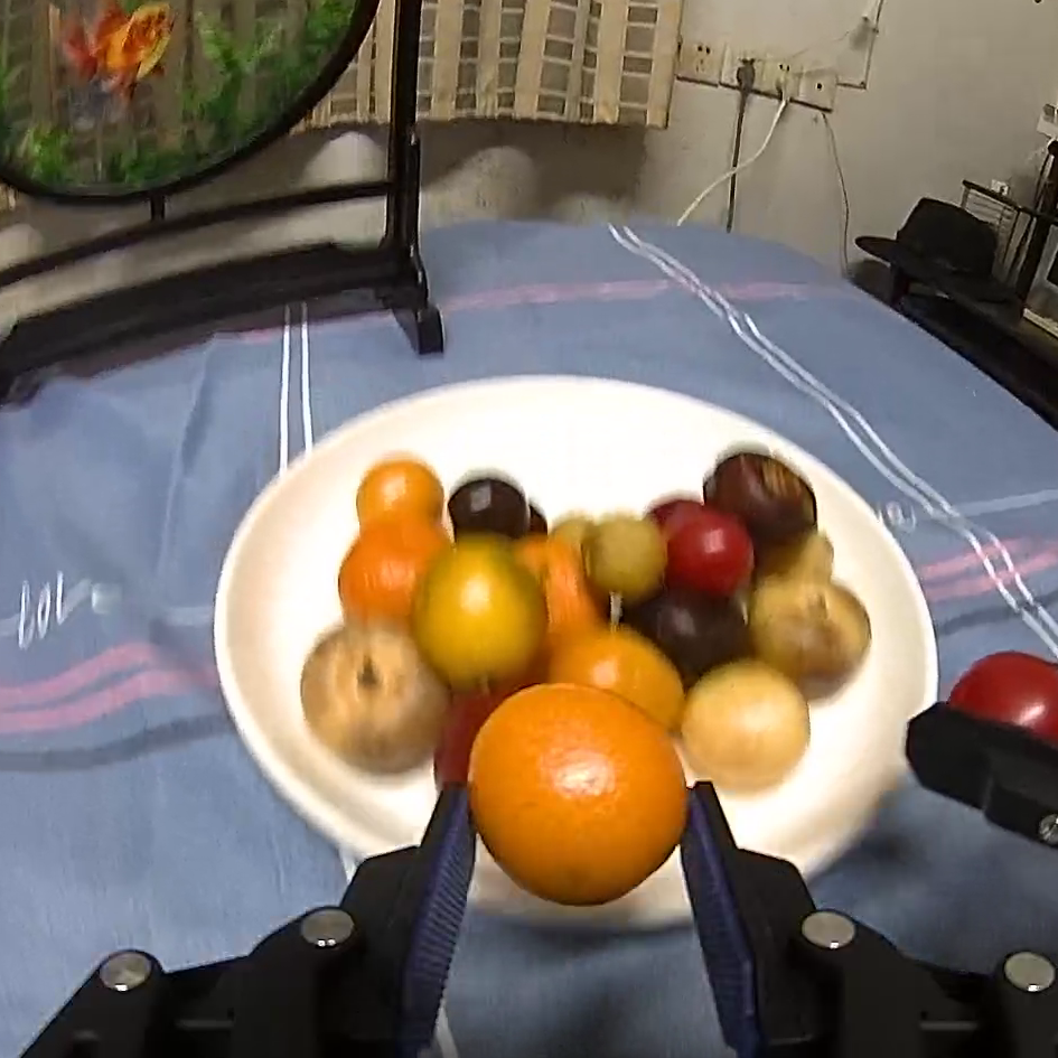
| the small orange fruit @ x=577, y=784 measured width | 3.5 centimeters |
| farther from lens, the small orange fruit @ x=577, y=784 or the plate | The plate |
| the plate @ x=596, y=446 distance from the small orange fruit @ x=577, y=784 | 23.9 centimeters |
